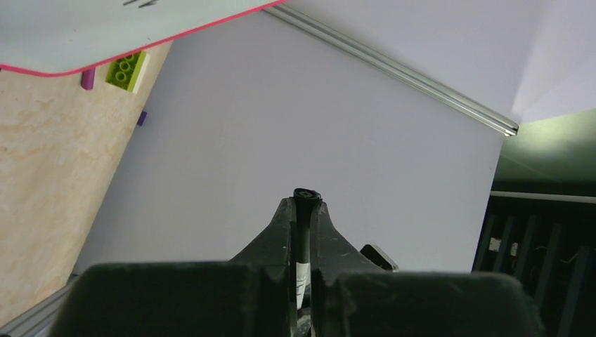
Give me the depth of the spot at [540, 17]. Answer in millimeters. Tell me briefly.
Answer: The spot at [540, 17] is at a depth of 537 millimetres.
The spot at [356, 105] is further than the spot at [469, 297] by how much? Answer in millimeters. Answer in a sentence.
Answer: The depth gap between the spot at [469, 297] and the farther spot at [356, 105] is 760 millimetres.
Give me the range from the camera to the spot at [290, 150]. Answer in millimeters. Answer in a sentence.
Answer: The spot at [290, 150] lies at roughly 750 millimetres from the camera.
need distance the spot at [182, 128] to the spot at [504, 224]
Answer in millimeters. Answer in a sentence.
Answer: The spot at [504, 224] lies at a distance from the spot at [182, 128] of about 2388 millimetres.
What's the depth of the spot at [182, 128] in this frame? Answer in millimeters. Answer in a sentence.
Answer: The spot at [182, 128] has a depth from the camera of 694 millimetres.
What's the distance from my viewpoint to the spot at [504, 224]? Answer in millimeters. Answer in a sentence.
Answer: The estimated depth of the spot at [504, 224] from the camera is 2219 millimetres.
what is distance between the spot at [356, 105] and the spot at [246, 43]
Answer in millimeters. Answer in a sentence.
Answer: From the spot at [356, 105] to the spot at [246, 43] it is 315 millimetres.
